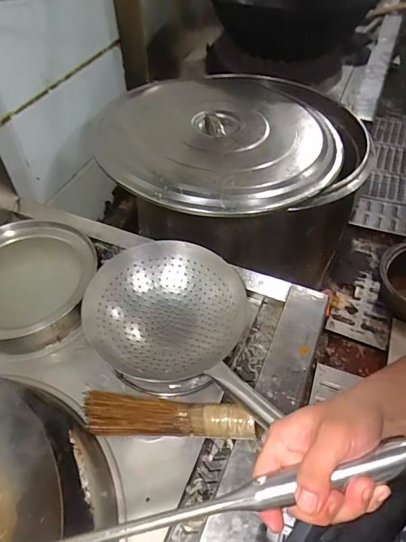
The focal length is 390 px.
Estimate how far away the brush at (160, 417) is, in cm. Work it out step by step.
Opposite edges: (84, 413), (253, 417)
Real size parallel to the image plane ≈ 27.2 cm
Apparent size = sqrt((253 - 84)^2 + (417 - 413)^2) = 169 px
Depth = focal length * real size / apparent size = 390 * 27.2 / 169 = 62.8 cm
